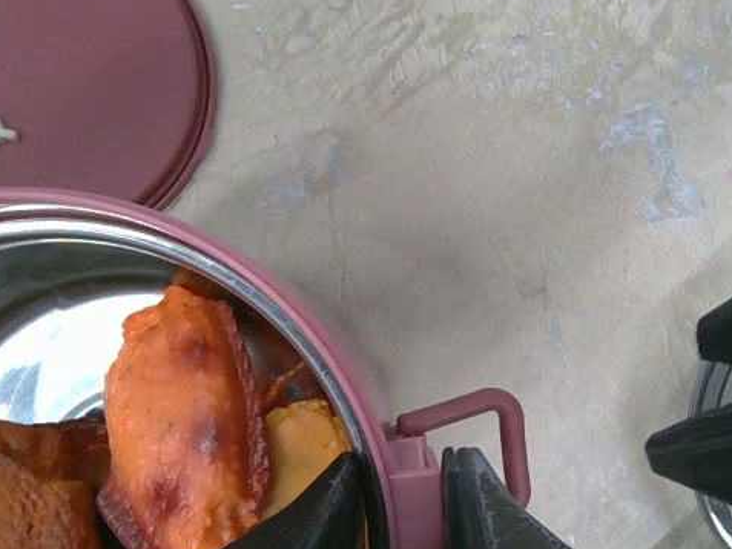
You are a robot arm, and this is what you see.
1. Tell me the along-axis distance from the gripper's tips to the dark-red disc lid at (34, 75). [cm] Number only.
18.0
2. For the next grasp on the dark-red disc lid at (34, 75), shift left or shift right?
left
